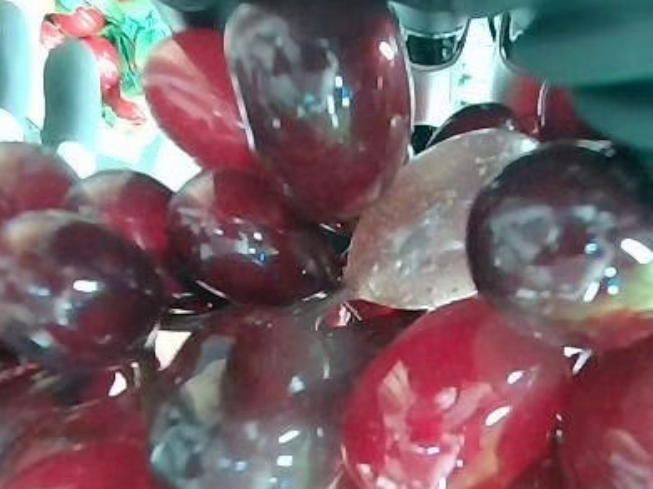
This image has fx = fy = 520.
depth to the point at (612, 162): 0.062 metres
distance from camera to the point at (597, 429): 0.062 metres
dist the point at (425, 393) to the point at (560, 147): 0.036 metres
range to the point at (279, 451): 0.071 metres
the point at (560, 147) camera range: 0.066 metres
